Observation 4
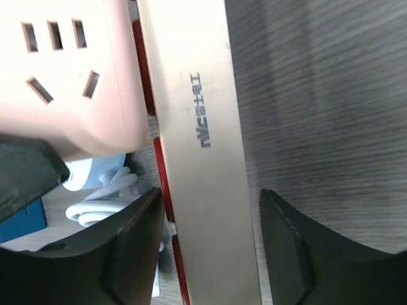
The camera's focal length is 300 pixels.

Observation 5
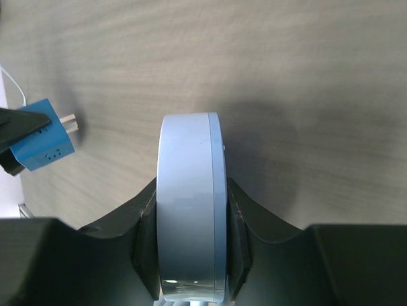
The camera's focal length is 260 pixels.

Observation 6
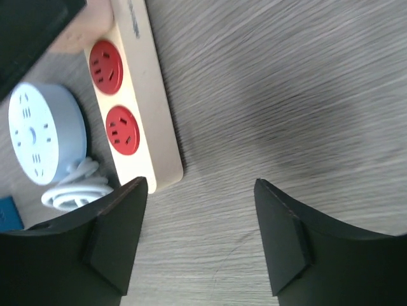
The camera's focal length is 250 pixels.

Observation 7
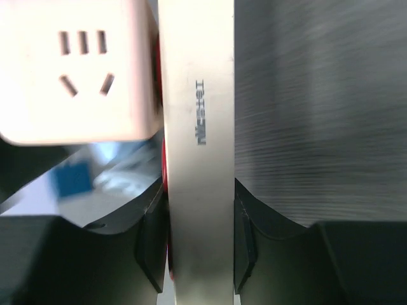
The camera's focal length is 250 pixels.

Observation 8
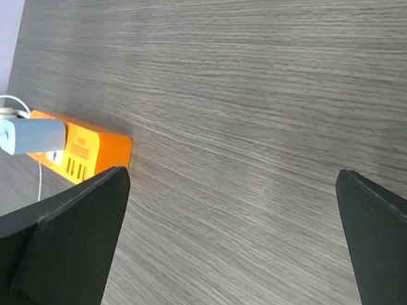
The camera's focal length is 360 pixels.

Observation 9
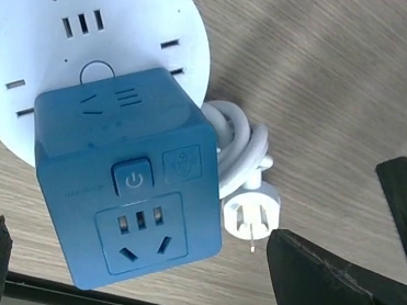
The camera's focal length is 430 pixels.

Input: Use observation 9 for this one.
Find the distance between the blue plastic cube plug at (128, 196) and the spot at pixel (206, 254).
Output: From the blue plastic cube plug at (128, 196) to the spot at pixel (206, 254) it is 4.3 centimetres.
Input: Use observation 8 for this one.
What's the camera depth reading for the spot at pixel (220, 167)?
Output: The spot at pixel (220, 167) lies at roughly 24.1 centimetres from the camera.
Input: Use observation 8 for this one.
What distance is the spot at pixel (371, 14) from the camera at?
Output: From the lens, the spot at pixel (371, 14) is about 17.3 centimetres away.
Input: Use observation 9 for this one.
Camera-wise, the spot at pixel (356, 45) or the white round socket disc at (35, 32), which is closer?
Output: The spot at pixel (356, 45) and the white round socket disc at (35, 32) differ in depth, and the closer of them is the white round socket disc at (35, 32).
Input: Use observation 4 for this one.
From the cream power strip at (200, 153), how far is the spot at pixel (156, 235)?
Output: From the cream power strip at (200, 153) to the spot at pixel (156, 235) it is 5.0 centimetres.
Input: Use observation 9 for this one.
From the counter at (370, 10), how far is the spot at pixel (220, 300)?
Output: The vector from the counter at (370, 10) to the spot at pixel (220, 300) has a length of 22.0 centimetres.
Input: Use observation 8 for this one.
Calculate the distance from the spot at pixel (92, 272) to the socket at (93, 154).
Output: A straight line from the spot at pixel (92, 272) to the socket at (93, 154) would be 19.3 centimetres long.
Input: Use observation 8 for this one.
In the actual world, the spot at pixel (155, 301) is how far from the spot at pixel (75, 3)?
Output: The segment joining the spot at pixel (155, 301) and the spot at pixel (75, 3) has a length of 33.7 centimetres.
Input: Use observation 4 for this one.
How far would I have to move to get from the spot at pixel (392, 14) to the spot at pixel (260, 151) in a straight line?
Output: Measured in 3D, the distance from the spot at pixel (392, 14) to the spot at pixel (260, 151) is 8.5 centimetres.
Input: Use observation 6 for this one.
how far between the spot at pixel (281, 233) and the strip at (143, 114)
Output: From the spot at pixel (281, 233) to the strip at (143, 114) it is 11.7 centimetres.
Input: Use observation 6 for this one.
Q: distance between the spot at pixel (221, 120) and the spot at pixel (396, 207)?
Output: The direct distance between the spot at pixel (221, 120) and the spot at pixel (396, 207) works out to 11.4 centimetres.
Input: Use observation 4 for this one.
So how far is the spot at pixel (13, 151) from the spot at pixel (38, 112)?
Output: The estimated distance from the spot at pixel (38, 112) to the spot at pixel (13, 151) is 1.3 centimetres.
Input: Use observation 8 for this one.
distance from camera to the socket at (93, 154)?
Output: The socket at (93, 154) is at a depth of 30.2 centimetres.
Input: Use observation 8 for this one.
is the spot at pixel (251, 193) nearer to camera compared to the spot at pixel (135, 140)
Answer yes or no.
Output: Yes
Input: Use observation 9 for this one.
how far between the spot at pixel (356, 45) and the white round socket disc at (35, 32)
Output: Taking depth into account, the spot at pixel (356, 45) and the white round socket disc at (35, 32) are 17.9 centimetres apart.
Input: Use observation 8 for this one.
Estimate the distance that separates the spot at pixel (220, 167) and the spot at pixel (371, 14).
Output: The estimated distance from the spot at pixel (371, 14) to the spot at pixel (220, 167) is 12.8 centimetres.
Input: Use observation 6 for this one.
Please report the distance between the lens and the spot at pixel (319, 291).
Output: In camera coordinates, the spot at pixel (319, 291) has a depth of 6.9 centimetres.
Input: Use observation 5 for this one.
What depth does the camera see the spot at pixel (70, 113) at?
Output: The range from the camera to the spot at pixel (70, 113) is 35.8 centimetres.
